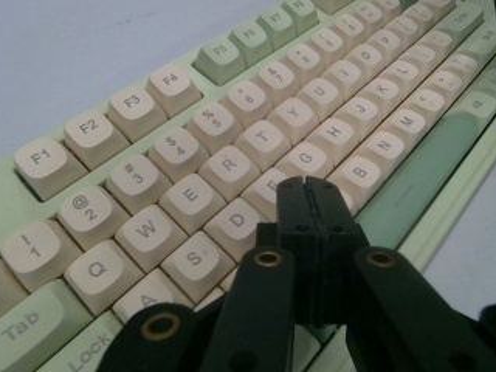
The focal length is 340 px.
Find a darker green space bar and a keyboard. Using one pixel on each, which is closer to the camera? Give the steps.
Darker green space bar: pixel (389, 214), depth ≈ 12.2 cm
Keyboard: pixel (369, 95), depth ≈ 15.5 cm
Comparison: 12.2 < 15.5
Answer: darker green space bar
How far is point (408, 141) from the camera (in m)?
0.14
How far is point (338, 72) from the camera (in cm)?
15.9
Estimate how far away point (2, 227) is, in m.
0.11
